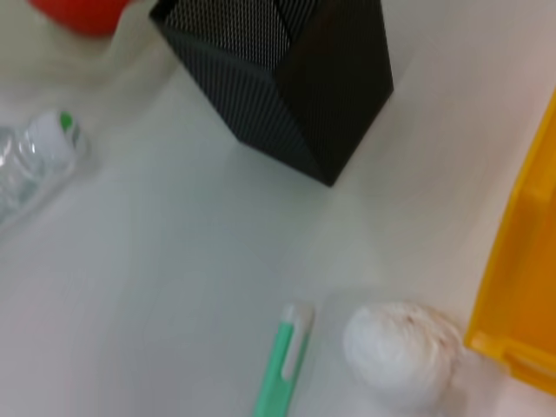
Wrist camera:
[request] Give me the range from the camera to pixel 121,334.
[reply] Approx. 30.3 centimetres
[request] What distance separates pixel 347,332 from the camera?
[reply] Approx. 26.6 centimetres
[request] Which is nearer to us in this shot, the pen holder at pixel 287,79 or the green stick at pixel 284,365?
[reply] The pen holder
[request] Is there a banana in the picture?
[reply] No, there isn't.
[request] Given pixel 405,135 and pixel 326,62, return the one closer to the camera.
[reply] Pixel 326,62
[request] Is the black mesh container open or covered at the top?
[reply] The black mesh container is open at the top.
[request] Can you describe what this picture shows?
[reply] A white surface holds a black mesh container, a clear bottle, a green and white stick-like item, a round white item and part of a yellow-orange tray, with something red in the top corner.
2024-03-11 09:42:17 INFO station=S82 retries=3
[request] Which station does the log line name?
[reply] The log line names station S82.
